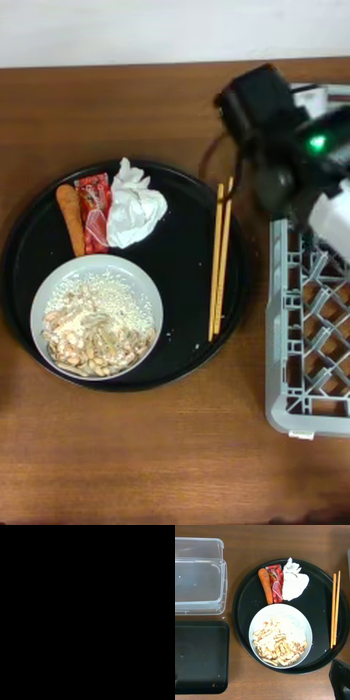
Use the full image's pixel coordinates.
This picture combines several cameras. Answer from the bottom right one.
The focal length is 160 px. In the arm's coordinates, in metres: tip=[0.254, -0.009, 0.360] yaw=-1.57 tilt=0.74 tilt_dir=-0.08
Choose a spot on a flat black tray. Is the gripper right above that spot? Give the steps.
Flat black tray: pixel (176, 653)
Where the gripper would land: (244, 661)
Gap right in the picture ≈ -0.194 m
Gap up in the picture ≈ 0.017 m
Picture right, in the arm's axes = (cos(yaw), sin(yaw)) = (cos(-1.57), sin(-1.57)) = (0.001, -1.000)
Picture up, in the arm's axes = (-sin(yaw), cos(yaw)) = (1.000, 0.001)
Move = gap right · picture right + gap up · picture up = -0.194 · (0.001, -1.000) + 0.017 · (1.000, 0.001) = (0.017, 0.194) m
New position = tip + move = (0.254, -0.009) + (0.017, 0.194) = (0.271, 0.185) m
Length of the move = √(0.017² + 0.194²) = 0.195 m
Lined up (within 0.02 m)? 0.195 ≥ 0.02, so no
